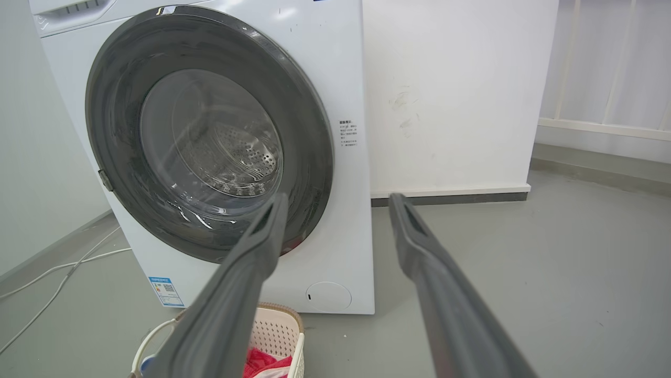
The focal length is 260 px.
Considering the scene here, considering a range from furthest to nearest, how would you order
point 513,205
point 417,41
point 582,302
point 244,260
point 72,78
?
point 513,205
point 417,41
point 582,302
point 72,78
point 244,260

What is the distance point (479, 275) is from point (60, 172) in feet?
5.625

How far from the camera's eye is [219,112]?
1.670 ft

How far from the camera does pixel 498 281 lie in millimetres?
743

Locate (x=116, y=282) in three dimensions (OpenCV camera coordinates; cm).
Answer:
(-79.6, 35.6, 92.0)

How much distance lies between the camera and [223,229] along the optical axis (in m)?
0.555

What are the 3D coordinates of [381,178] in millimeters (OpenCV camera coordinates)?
(214, -31, 1148)

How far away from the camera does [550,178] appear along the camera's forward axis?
4.116ft

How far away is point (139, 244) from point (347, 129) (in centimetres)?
60.6

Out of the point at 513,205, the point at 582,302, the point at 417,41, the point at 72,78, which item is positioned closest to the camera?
the point at 72,78

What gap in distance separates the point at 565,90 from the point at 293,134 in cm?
154.6

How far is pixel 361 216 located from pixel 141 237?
1.804ft

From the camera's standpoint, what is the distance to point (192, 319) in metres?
0.060

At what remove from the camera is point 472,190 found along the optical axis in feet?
3.644

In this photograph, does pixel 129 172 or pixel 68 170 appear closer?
pixel 129 172

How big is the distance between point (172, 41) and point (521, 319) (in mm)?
948

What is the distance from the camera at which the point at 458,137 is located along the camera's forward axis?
40.72 inches

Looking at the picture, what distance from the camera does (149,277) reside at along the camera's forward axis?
69.6cm

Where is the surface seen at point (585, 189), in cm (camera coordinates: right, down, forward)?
(113.8, 2.0, 111.8)

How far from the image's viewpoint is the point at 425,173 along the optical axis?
1112 millimetres

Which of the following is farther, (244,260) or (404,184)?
(404,184)

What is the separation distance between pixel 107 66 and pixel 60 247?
1154mm
